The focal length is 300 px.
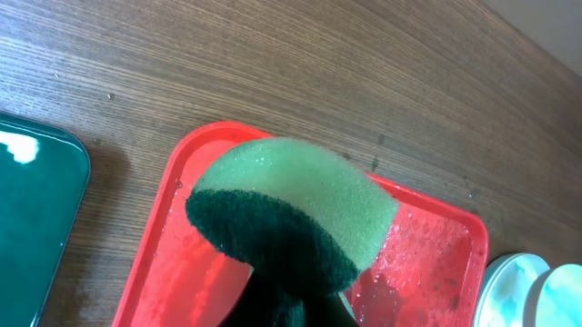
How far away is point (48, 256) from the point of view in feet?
0.673

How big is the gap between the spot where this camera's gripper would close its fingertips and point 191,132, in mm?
163

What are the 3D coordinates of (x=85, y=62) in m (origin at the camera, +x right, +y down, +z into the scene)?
(-0.150, -0.075, 0.213)

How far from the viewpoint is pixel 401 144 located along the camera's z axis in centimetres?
33.8

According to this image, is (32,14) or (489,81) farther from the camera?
(489,81)

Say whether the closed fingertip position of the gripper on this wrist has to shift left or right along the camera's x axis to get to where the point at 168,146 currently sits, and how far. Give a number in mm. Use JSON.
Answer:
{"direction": "left", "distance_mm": 99}

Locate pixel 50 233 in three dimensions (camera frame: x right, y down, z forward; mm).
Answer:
(-170, 49, 205)

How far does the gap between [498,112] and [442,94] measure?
0.115m

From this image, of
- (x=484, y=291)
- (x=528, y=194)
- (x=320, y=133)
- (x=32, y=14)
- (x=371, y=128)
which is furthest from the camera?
(x=528, y=194)

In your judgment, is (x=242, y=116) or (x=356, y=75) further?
(x=356, y=75)

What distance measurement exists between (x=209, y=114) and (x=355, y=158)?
154 mm

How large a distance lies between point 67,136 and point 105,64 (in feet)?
0.197

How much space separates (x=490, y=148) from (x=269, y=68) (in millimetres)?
331

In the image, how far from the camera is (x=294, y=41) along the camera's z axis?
0.280 meters

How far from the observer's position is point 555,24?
394 millimetres

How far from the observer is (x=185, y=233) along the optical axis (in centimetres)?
24.2

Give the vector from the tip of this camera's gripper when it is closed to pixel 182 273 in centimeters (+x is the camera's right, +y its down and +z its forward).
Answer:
(-8.9, 5.7, 14.7)

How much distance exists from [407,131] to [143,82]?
0.276 m

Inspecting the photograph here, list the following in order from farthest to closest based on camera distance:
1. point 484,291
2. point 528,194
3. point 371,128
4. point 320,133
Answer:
1. point 528,194
2. point 484,291
3. point 371,128
4. point 320,133

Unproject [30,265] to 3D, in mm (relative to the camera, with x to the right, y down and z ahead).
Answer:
(-180, 70, 201)

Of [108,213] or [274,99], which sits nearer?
[108,213]

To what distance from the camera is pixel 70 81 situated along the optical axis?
0.210 metres

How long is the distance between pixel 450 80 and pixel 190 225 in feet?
1.137

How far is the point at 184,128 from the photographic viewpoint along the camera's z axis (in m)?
0.242

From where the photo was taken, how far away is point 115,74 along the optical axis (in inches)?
8.71

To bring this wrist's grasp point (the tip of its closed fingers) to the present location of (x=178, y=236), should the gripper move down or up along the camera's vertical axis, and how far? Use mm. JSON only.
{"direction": "down", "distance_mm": 25}

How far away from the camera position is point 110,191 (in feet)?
0.729
